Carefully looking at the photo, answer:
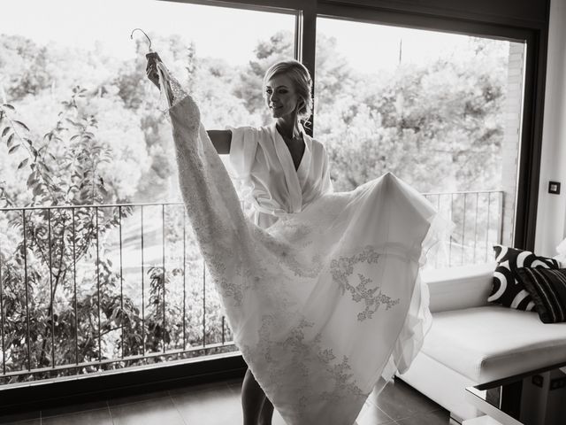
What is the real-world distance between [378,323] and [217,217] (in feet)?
2.37

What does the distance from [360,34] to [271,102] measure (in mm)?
1706

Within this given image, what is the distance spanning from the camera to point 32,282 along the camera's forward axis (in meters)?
3.19

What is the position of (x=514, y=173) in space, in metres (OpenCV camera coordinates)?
(1.79, -0.30, 4.29)

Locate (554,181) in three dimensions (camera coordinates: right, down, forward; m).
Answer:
(2.06, -0.23, 4.22)

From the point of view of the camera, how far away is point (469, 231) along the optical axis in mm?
4754

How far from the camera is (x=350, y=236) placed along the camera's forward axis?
2131 millimetres

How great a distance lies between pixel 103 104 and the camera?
10.4 feet

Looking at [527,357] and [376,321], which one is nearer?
[376,321]

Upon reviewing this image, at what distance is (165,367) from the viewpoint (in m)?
3.14

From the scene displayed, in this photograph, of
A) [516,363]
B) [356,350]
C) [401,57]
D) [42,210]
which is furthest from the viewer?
[401,57]

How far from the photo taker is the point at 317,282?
2121mm

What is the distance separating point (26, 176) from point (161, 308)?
116 centimetres

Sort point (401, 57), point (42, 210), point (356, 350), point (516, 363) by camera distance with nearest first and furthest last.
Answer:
point (356, 350), point (516, 363), point (42, 210), point (401, 57)

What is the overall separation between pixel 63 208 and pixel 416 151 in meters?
2.50

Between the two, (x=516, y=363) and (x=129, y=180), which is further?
(x=129, y=180)

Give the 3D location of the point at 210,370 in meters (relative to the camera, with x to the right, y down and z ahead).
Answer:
(-0.42, 0.93, 3.27)

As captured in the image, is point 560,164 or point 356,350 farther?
point 560,164

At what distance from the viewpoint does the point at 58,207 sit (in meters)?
3.04

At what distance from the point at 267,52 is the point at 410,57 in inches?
44.2

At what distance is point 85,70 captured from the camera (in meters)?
3.11

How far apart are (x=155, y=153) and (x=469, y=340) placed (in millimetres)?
2022

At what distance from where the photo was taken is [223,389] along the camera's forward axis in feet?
10.4
